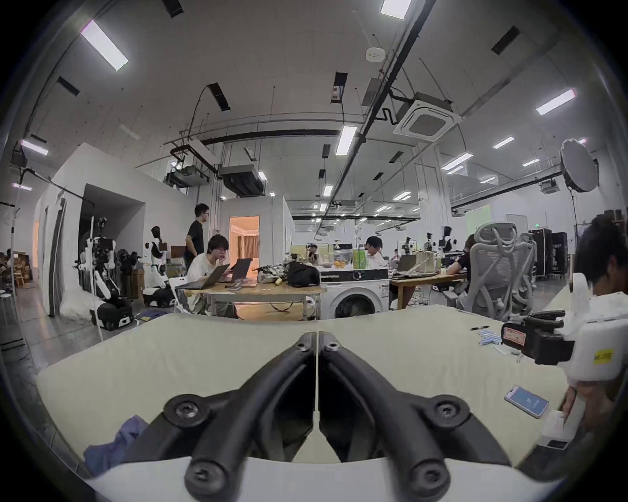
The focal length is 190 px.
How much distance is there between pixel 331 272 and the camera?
1.447 metres

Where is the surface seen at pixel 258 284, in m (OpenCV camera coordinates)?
(-0.444, 0.259, 1.426)

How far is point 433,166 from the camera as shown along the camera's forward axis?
579.5 cm

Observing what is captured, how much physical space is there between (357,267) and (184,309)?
179.3cm

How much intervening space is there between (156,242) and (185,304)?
2.123 meters

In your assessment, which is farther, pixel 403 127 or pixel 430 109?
pixel 403 127

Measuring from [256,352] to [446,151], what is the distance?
8.879 m

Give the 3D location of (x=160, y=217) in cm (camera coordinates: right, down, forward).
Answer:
(-422.8, -93.9, 391.1)

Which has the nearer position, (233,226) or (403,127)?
(403,127)

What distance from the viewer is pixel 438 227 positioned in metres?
5.731

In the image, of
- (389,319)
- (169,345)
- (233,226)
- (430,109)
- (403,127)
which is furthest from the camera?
(233,226)

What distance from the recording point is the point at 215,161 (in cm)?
408.2

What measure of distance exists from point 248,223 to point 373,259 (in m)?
5.410

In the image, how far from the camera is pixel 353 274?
1447 mm

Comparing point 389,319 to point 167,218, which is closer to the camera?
point 389,319

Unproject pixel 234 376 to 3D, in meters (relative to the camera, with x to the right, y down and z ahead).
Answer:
(-0.255, 0.402, 0.474)

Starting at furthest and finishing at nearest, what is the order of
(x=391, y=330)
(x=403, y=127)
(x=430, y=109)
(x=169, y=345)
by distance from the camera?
(x=403, y=127) → (x=430, y=109) → (x=391, y=330) → (x=169, y=345)

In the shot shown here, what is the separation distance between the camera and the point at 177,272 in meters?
3.521

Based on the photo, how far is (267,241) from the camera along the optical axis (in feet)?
20.623

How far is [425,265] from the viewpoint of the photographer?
4.969 ft

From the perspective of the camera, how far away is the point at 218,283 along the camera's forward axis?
1.374 metres

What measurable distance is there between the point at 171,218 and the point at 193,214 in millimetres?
1069

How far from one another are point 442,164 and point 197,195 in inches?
362.95
